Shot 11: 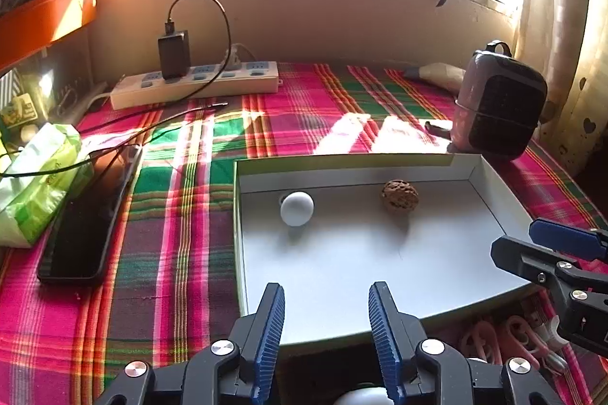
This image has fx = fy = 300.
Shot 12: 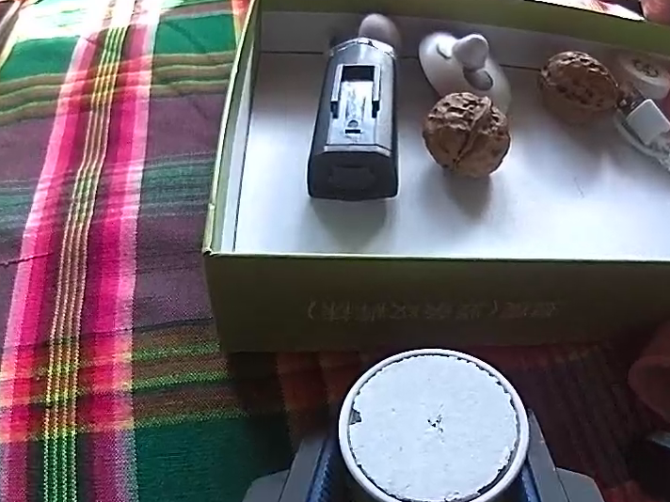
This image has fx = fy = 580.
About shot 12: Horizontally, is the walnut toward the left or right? Right
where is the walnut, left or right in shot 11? Right
